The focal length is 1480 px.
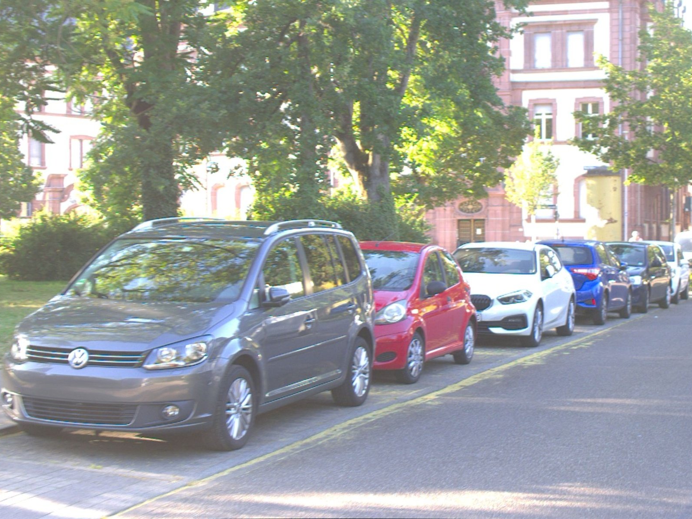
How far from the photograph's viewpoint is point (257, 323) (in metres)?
11.1

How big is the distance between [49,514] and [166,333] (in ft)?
6.76

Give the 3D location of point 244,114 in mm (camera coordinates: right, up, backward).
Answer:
(-1956, 2771, -28447)

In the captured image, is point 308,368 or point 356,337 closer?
point 308,368

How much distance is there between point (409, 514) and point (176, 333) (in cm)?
269

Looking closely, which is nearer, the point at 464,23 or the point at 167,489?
the point at 167,489

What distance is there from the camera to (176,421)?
10187 millimetres

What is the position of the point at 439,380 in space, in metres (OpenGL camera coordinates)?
(1.01, -1.30, -16.09)

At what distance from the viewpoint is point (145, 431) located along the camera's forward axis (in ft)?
33.2

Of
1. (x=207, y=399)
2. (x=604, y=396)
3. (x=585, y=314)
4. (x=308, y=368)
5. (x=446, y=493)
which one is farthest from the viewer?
(x=585, y=314)

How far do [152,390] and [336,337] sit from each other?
2476 mm

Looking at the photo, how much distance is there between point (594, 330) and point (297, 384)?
14.1 metres

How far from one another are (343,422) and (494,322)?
8182 mm

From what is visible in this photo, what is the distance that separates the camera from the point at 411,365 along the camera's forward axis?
15.2m

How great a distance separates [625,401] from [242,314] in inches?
193

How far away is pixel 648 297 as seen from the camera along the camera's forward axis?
30345mm

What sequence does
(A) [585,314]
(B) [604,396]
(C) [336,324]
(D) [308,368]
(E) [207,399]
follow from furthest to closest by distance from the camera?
1. (A) [585,314]
2. (B) [604,396]
3. (C) [336,324]
4. (D) [308,368]
5. (E) [207,399]

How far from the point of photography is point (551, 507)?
27.8 ft

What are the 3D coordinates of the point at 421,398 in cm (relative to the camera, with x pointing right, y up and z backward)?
(74, -135, -1447)

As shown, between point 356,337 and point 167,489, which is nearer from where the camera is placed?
point 167,489

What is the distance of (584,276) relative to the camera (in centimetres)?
2597

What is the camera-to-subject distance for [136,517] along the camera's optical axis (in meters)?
8.56

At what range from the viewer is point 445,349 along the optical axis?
53.5ft
